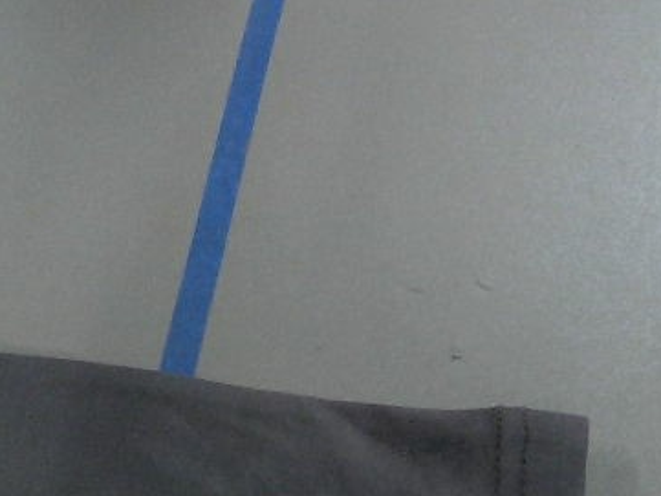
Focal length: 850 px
the surface at x=4, y=48 depth estimate - 27.9 cm
the surface at x=414, y=381 compared to the surface at x=205, y=10, nearer - the surface at x=414, y=381
which nearer the surface at x=224, y=385 or the surface at x=99, y=13 - the surface at x=224, y=385
the surface at x=520, y=357 depth (from camera) - 22.2 cm
distance from camera to the surface at x=8, y=88 - 27.2 cm
Euclidean the surface at x=8, y=88–the surface at x=224, y=385 - 12.1 cm
Euclidean distance the surface at x=205, y=10 to the surface at x=520, y=357 - 14.8 cm
